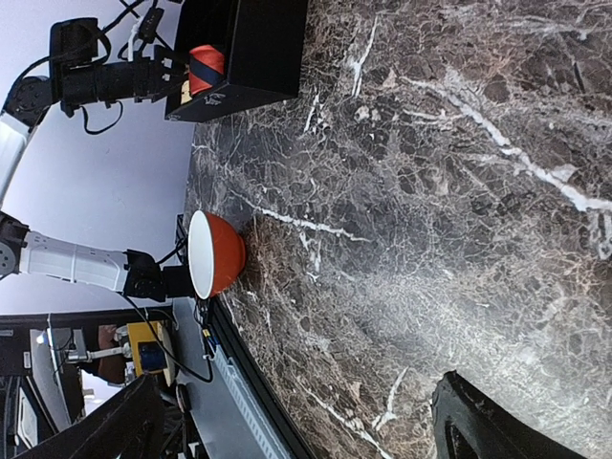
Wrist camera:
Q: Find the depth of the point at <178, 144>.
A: 26.9 in
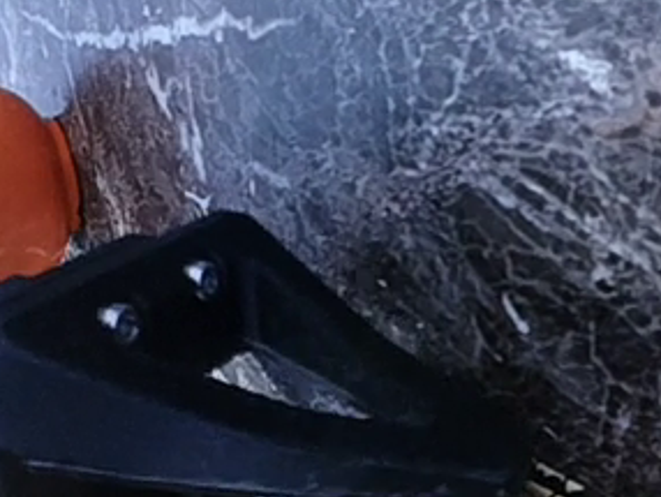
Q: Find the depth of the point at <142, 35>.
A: 8.7 in
